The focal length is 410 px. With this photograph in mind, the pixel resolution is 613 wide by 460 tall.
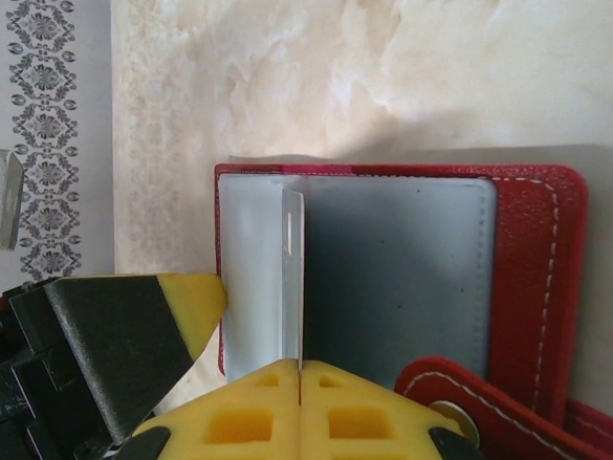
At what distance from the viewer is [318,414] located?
0.068 meters

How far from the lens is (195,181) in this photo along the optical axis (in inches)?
9.54

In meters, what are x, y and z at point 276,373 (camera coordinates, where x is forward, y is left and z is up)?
(0.083, 0.006, -0.029)

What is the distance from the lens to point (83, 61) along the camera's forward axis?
52.1 cm

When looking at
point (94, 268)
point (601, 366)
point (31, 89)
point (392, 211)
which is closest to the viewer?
point (601, 366)

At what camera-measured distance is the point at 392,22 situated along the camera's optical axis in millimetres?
106

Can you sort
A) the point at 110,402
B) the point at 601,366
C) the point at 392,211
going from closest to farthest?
1. the point at 601,366
2. the point at 392,211
3. the point at 110,402

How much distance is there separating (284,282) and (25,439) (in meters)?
0.109

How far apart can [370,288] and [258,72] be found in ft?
0.353

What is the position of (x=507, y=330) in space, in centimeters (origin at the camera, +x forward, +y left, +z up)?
(7.9, -3.8, -1.9)

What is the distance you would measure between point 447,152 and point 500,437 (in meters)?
0.058

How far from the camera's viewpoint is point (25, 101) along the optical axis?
49.8 centimetres

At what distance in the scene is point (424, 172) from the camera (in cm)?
9.5

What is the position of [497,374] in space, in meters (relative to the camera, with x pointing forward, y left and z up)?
(0.080, -0.037, -0.028)

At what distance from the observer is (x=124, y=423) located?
0.454 feet

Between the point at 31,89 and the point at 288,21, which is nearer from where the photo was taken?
the point at 288,21

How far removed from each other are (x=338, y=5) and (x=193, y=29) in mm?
141

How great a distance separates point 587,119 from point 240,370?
0.149 m

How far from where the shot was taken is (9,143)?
49.7 cm

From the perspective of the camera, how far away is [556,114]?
0.242ft

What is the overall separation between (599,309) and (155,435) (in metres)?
0.075

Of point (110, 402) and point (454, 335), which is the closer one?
point (454, 335)
